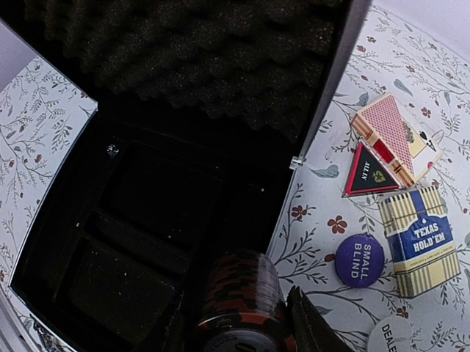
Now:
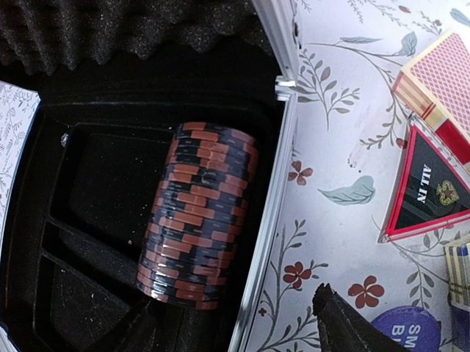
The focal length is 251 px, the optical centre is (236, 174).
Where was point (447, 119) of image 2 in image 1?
[378, 139]
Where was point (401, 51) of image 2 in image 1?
[358, 103]
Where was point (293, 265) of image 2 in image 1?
[296, 206]
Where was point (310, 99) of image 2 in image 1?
hidden
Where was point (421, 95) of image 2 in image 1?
[366, 126]
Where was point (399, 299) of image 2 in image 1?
[356, 230]
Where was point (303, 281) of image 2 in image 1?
[302, 216]
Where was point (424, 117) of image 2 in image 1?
[367, 138]
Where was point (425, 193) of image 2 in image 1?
[366, 175]
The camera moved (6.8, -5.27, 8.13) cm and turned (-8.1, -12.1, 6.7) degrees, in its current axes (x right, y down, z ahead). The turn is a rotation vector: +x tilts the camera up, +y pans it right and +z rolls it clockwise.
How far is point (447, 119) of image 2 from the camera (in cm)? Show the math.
In image 1: (378, 139)
Lens distortion: too large to triangulate
Depth by eye ~ 8.8 cm
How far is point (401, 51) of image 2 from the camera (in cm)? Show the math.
In image 1: (358, 103)
Lens distortion: too large to triangulate
Depth by eye ~ 12.2 cm
